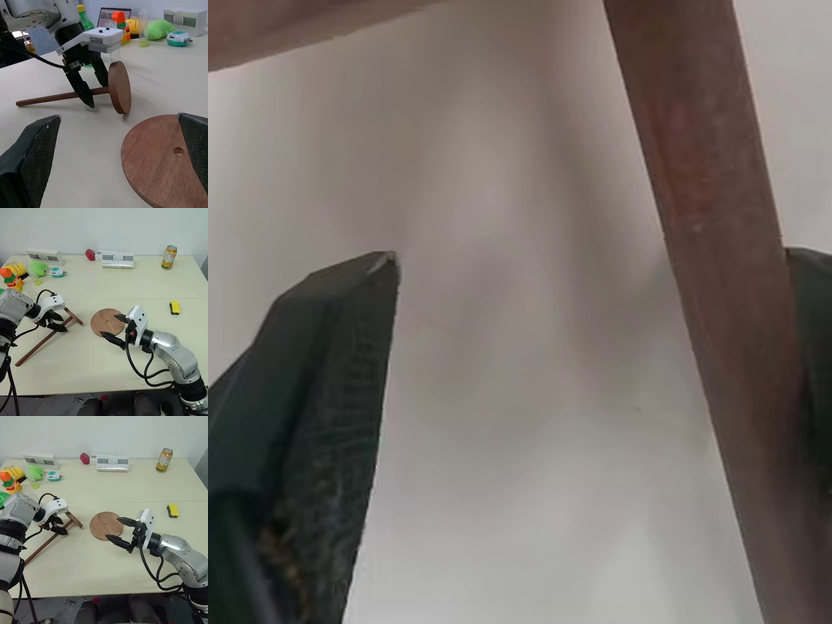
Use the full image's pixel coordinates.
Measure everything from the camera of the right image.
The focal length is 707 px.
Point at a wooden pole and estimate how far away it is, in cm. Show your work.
Pixel: (711, 318)
Opposite edges: (680, 297), (788, 273)
Size in pixels = √((788 − 680)² + (297 − 273)²) = 111 px
Real size ≈ 1.3 cm
Distance from the camera = focal length × real size ÷ size in pixels = 707 × 1.3 ÷ 111 = 8.3 cm
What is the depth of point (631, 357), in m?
0.13
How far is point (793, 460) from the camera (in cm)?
8.5
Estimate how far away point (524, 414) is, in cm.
12.4
